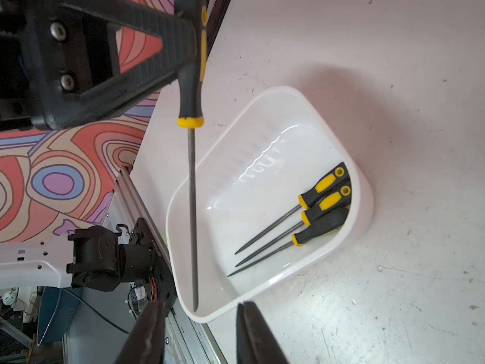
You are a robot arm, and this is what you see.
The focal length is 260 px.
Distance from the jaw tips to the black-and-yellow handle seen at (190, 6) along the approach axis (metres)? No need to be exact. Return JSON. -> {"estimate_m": 0.09}
